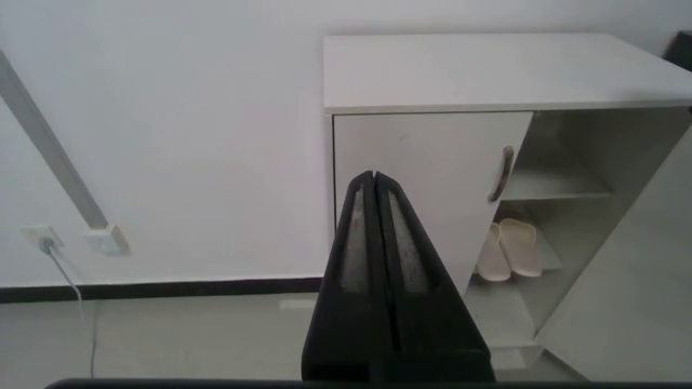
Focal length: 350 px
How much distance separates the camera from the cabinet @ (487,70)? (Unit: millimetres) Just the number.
446

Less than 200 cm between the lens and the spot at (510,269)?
Yes.

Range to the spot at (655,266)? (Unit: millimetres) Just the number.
537

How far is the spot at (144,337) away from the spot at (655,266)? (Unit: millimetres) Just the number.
1101

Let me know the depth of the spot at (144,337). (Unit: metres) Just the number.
0.921

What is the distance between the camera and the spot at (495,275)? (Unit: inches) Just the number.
26.4

